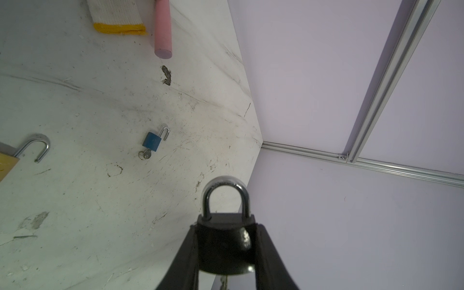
A grasp on the black padlock located at (x=226, y=232) requires a jaw opening of about 3.2 centimeters.
